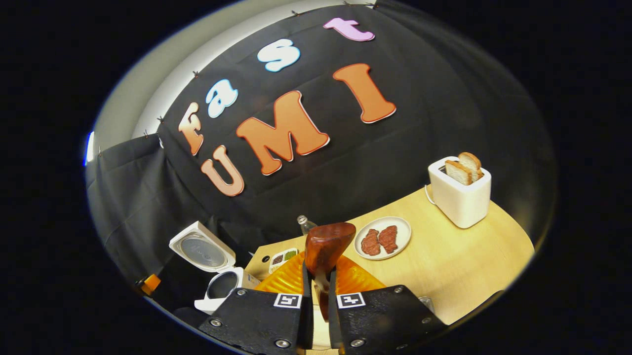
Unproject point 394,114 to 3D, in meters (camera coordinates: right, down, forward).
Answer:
(0.317, -0.311, 0.544)

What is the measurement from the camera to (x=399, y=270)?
329mm

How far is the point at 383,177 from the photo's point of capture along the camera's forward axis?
66.4 centimetres

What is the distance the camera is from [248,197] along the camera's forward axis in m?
0.870

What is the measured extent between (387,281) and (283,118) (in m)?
0.772

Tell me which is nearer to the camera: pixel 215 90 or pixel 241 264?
pixel 215 90

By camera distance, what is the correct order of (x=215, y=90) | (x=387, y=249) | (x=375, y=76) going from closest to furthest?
(x=387, y=249) → (x=375, y=76) → (x=215, y=90)

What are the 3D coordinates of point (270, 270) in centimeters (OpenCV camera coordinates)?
(-21.6, 47.2, 60.3)

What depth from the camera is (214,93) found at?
61.0 centimetres

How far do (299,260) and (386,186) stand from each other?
65.8 cm

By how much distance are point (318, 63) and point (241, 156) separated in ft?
2.078

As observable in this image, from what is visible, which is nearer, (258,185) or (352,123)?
(352,123)

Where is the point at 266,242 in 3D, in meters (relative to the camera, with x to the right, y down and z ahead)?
(-0.392, 0.537, 1.091)

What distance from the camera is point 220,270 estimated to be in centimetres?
47.5

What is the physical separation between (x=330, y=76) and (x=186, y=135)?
39.60 inches

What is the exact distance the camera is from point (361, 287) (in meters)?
0.076

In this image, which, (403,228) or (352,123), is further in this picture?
(352,123)

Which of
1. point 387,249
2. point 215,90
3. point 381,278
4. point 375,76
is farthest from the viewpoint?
point 215,90

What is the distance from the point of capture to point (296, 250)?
26.24 inches

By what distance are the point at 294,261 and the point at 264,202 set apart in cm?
79.8

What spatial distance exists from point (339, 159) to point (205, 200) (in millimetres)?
1082

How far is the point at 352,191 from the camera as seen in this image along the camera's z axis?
72.2cm

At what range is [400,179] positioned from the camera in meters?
0.654
